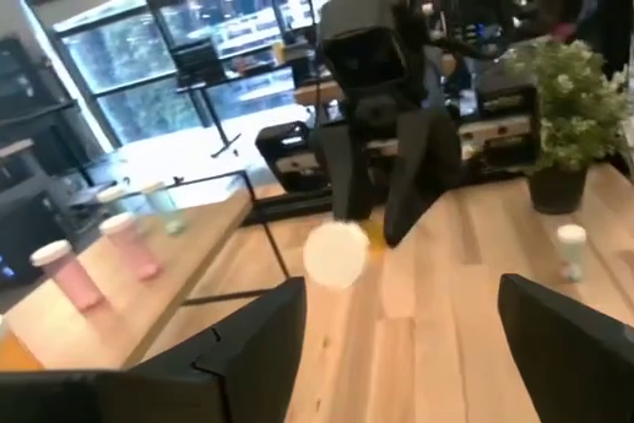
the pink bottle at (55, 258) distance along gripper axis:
0.200 metres
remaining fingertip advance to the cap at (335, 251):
0.047 metres
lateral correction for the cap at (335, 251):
left
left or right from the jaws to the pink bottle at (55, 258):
left
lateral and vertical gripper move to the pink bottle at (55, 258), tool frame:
0.269 metres left, 0.082 metres down
